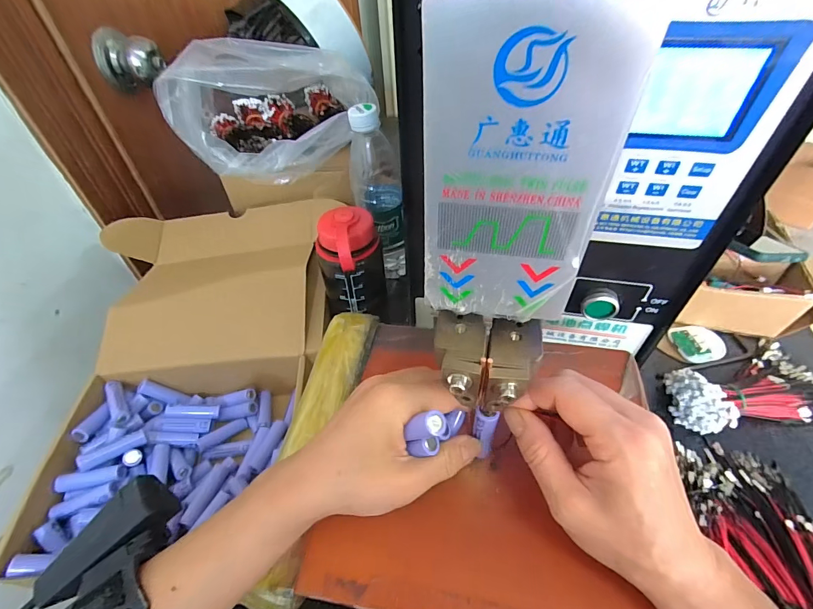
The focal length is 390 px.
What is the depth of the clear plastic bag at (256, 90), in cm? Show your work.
Opposite edges: (154, 80), (377, 105)
Physical size: about 27.4 cm
Apparent size = sqrt((377 - 154)^2 + (105 - 80)^2) = 224 px
Depth = focal length * physical size / apparent size = 390 * 27.4 / 224 = 47.7 cm
